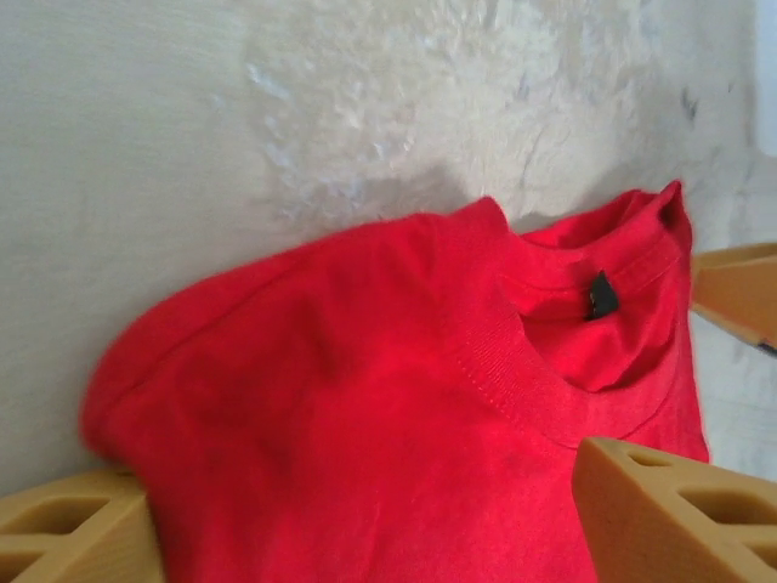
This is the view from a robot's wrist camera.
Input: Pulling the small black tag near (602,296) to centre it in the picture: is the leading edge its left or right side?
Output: Left.
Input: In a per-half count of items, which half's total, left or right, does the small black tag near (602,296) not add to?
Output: Left.
